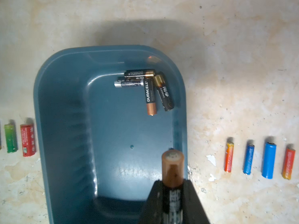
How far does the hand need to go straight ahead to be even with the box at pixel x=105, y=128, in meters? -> 0.114 m
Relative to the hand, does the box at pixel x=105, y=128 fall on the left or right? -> left
